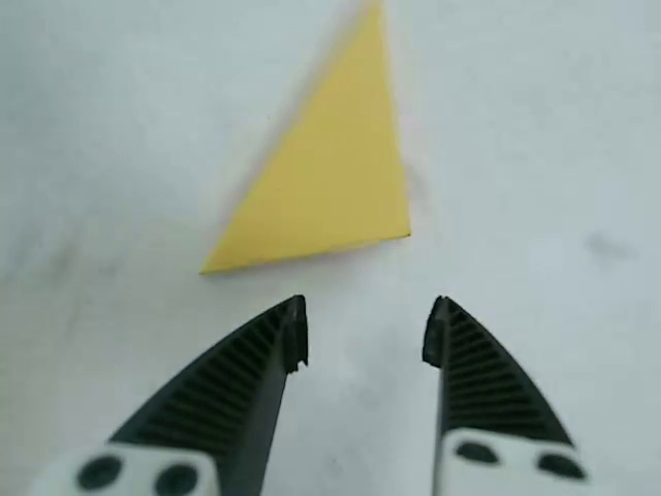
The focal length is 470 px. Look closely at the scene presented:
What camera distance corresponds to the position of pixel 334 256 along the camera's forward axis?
6.17 inches

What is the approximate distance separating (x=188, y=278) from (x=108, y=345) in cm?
4.0

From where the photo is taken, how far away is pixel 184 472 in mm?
74

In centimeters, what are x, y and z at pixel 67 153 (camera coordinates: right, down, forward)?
(-8.0, -2.7, 14.6)

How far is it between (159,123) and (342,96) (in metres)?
0.06

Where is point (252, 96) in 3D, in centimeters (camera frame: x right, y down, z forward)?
(-2.1, -4.3, 14.0)

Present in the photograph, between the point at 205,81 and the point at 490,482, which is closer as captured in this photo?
the point at 490,482

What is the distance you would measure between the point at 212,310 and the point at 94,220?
0.158 ft

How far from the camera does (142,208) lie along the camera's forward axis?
0.496ft

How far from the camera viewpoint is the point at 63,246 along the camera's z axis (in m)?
0.16

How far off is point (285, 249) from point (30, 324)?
0.10 m

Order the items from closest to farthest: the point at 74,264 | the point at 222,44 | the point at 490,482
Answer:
the point at 490,482
the point at 222,44
the point at 74,264

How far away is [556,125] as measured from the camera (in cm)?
14.4

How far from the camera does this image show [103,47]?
0.449 feet

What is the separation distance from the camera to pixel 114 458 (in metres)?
0.07

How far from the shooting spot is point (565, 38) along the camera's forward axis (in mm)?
137

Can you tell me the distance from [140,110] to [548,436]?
0.439ft

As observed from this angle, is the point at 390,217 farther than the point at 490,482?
Yes

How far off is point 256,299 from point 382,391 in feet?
0.19

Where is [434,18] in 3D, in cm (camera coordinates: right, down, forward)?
(3.2, -6.4, 13.5)

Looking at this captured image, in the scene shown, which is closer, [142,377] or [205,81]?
[205,81]

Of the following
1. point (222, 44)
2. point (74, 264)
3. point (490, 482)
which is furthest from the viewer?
point (74, 264)

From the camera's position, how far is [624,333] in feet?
0.54
